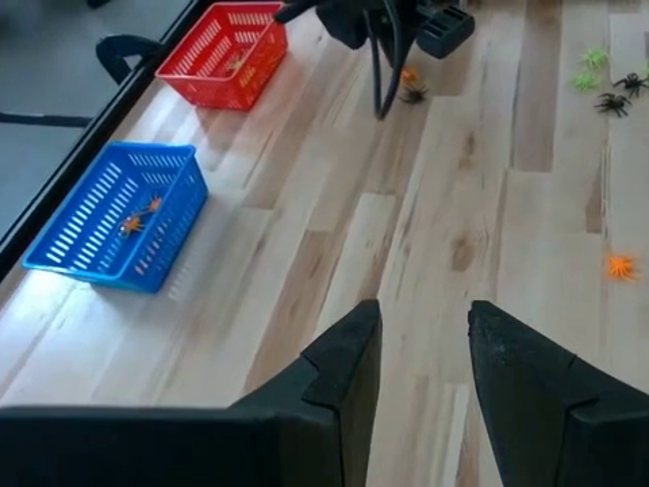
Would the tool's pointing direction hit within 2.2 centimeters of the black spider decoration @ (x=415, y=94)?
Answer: No
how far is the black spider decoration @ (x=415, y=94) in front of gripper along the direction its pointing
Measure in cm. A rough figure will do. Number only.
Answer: 43
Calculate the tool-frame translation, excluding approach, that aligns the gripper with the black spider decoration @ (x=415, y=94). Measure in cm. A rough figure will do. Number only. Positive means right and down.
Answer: (2, -5)
